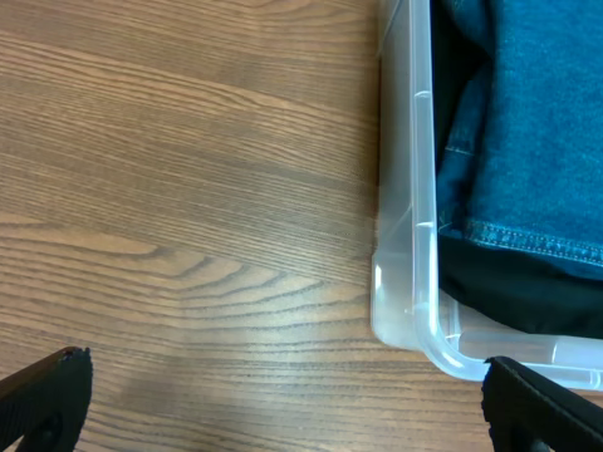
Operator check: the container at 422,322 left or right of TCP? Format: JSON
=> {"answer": "right"}
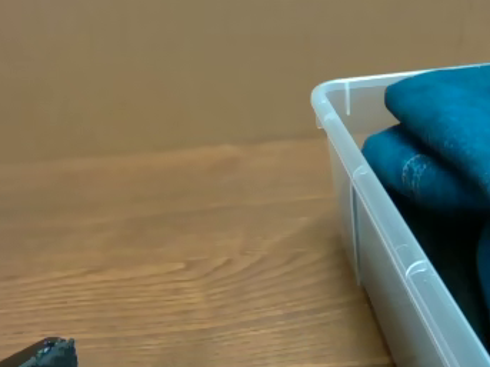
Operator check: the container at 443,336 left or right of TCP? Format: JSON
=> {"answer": "right"}
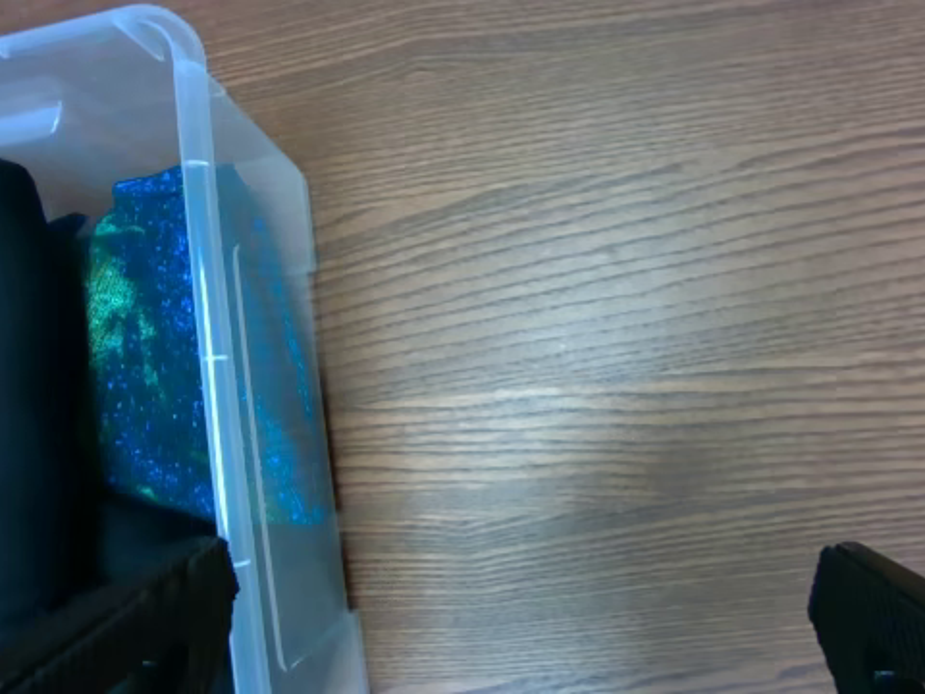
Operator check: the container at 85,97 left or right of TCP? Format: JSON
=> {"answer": "left"}
